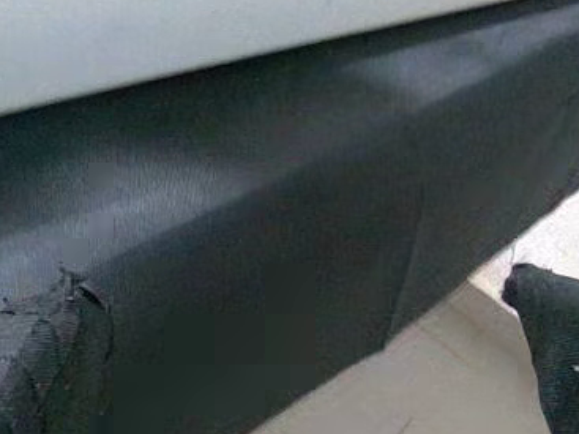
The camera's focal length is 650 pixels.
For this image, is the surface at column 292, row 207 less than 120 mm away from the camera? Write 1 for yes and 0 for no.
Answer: 0
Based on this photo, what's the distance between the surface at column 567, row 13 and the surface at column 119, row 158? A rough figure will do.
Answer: 181 mm.
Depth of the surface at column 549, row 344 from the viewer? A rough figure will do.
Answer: 96 mm.
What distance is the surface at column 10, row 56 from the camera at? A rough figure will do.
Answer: 139 mm.
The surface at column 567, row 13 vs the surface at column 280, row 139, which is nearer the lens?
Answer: The surface at column 280, row 139.
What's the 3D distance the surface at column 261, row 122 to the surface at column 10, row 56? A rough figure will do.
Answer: 64 mm.
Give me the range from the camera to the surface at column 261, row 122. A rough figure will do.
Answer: 174 mm.
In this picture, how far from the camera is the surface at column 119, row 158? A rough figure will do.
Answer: 154 mm.
